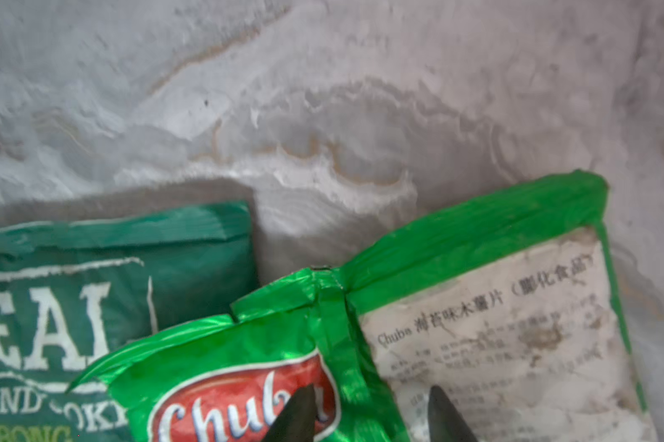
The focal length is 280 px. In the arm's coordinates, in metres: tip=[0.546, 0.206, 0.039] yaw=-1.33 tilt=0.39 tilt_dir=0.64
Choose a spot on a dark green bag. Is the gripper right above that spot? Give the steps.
Dark green bag: at (85, 284)
Where the gripper would land: (373, 400)
Error right in the picture ~ -0.116 m
Error up in the picture ~ 0.031 m
Picture right, in the arm's axes = (cos(yaw), sin(yaw)) = (cos(-1.33), sin(-1.33)) = (0.238, -0.971)
Picture up, in the arm's axes = (-sin(yaw), cos(yaw)) = (0.971, 0.238)
Move = error right * picture right + error up * picture up = -0.116 * (0.238, -0.971) + 0.031 * (0.971, 0.238) = (0.002, 0.120) m
New position = tip + move = (0.546, 0.206) + (0.002, 0.120) = (0.548, 0.326) m
Length of the move = sqrt(0.002**2 + 0.120**2) = 0.120 m
Lined up (within 0.02 m)? 0.120 >= 0.02, so no
